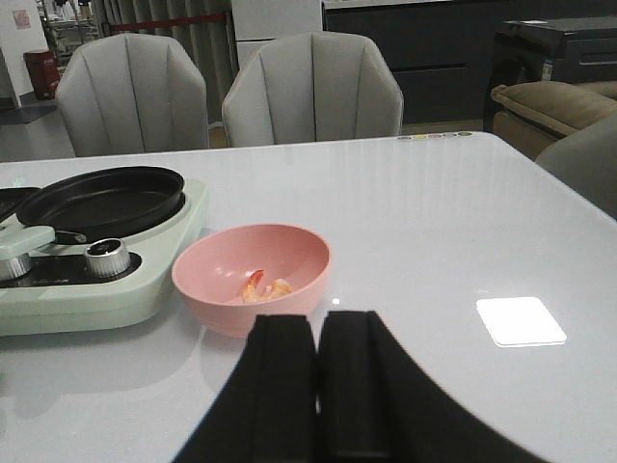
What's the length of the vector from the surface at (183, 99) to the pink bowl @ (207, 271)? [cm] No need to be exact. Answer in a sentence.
In the real scene, the surface at (183, 99) and the pink bowl @ (207, 271) are separated by 137 centimeters, point to point.
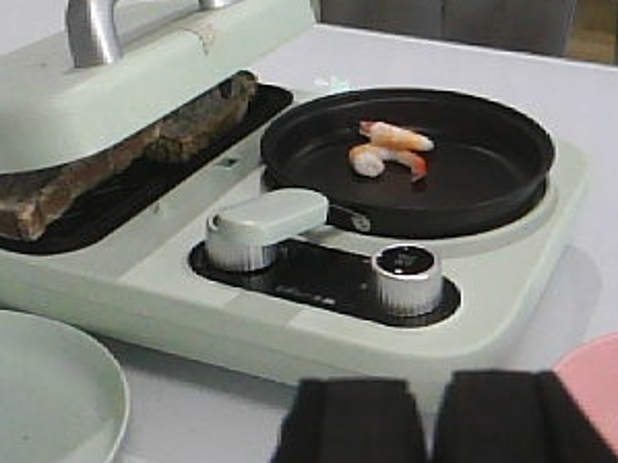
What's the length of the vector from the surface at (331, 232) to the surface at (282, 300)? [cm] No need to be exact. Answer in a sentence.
In the real scene, the surface at (331, 232) and the surface at (282, 300) are separated by 7 centimeters, point to point.
